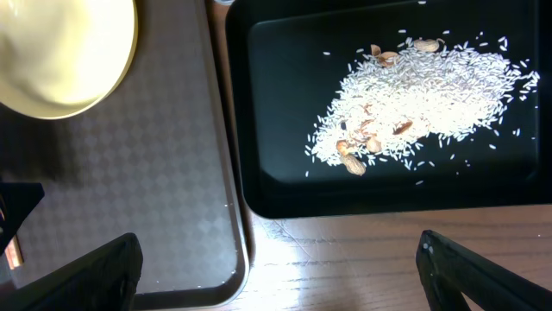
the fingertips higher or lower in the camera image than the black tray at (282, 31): lower
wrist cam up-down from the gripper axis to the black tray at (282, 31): up by 6.7 cm
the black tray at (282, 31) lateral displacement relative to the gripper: right by 0.7 cm
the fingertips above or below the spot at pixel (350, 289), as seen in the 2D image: above
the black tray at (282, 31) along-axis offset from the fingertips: 21.1 cm
